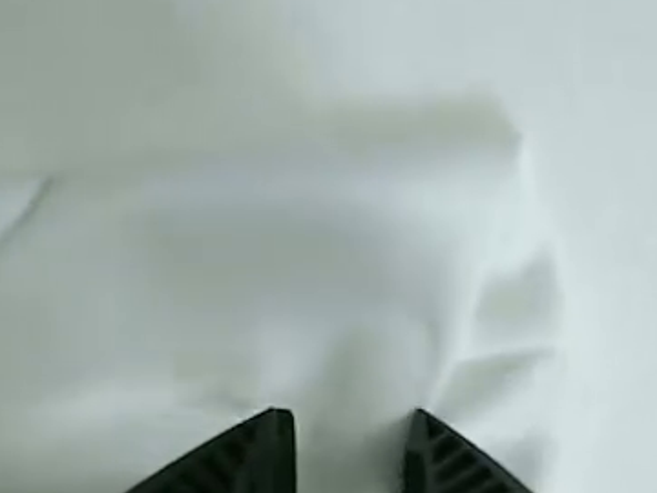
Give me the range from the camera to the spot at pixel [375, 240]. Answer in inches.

About 5.1 in from the camera.

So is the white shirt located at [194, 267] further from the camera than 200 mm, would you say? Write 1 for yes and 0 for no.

0

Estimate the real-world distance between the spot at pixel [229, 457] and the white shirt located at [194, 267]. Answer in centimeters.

3.2 cm

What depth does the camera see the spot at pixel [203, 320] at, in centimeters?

Around 13.5 cm.

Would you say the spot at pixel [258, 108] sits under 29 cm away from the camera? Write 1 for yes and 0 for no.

1

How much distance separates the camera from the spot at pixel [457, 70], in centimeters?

Its depth is about 12.2 cm.

